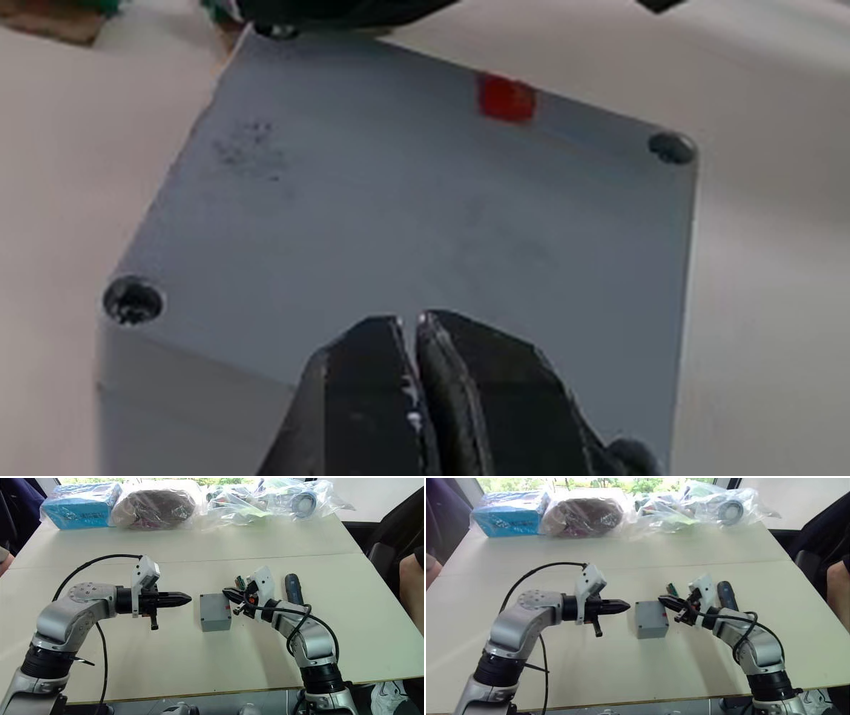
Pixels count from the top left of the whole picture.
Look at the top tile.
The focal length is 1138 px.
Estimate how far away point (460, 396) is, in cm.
7.7
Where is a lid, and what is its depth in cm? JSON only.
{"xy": [452, 173], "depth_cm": 17.5}
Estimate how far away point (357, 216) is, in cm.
16.7
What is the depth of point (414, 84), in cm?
18.5
